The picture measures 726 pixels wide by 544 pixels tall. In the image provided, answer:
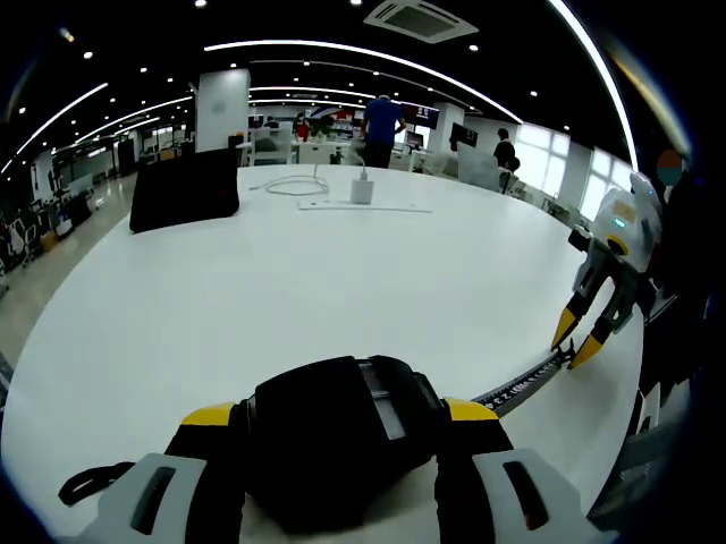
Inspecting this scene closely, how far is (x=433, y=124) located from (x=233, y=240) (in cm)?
431.2

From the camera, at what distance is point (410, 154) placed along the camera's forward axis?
326.0cm

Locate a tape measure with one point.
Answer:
[340, 443]

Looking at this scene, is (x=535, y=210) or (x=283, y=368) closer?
(x=283, y=368)

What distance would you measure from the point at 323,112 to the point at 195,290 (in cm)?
628.9

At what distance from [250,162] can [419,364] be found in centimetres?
315.5

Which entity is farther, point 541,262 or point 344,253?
point 541,262

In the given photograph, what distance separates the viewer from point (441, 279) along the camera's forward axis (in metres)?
0.281

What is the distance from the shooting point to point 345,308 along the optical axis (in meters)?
0.220

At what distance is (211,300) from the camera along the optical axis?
20.4 centimetres

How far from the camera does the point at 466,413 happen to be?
8.2 centimetres

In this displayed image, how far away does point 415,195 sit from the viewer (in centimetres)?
63.0

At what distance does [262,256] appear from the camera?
0.276 metres

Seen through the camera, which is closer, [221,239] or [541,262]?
[221,239]

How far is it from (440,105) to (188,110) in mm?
6116

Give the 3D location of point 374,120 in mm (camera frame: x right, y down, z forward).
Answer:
(286, -2004, 2397)

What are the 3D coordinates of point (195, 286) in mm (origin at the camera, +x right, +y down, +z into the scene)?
(-163, -2, 218)

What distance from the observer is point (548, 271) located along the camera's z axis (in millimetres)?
369
